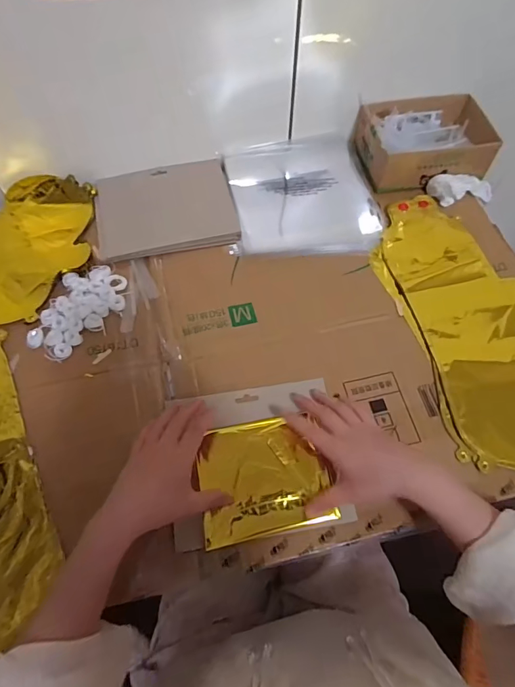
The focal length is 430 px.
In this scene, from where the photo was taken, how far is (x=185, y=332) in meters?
0.56

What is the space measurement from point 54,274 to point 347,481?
0.46 metres

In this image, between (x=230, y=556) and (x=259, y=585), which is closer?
(x=230, y=556)

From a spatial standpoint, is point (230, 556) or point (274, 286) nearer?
point (230, 556)

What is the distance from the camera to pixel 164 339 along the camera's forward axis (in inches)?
21.62

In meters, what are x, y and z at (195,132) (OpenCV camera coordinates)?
(-0.097, -0.331, 0.669)

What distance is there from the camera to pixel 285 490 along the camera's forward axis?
45.5 cm

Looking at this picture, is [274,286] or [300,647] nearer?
[300,647]

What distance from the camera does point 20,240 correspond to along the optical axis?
62.4 cm

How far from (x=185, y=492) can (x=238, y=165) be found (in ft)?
1.79

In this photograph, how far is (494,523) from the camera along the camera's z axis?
373 millimetres

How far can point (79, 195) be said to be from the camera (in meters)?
0.66

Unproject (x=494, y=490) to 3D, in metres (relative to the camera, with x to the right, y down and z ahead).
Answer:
(0.264, 0.163, 0.475)

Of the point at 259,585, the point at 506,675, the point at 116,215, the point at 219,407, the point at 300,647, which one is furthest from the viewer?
the point at 116,215

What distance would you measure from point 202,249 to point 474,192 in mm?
437

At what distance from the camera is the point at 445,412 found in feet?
1.67

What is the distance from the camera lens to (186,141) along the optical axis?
2.211 feet

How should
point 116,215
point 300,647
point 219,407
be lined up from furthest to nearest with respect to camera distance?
1. point 116,215
2. point 219,407
3. point 300,647

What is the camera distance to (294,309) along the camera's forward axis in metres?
0.57

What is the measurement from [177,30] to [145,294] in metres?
0.35

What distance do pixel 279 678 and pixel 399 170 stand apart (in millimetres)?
643

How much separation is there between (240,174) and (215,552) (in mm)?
594

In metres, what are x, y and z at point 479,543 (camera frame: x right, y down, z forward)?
(0.196, 0.176, 0.375)
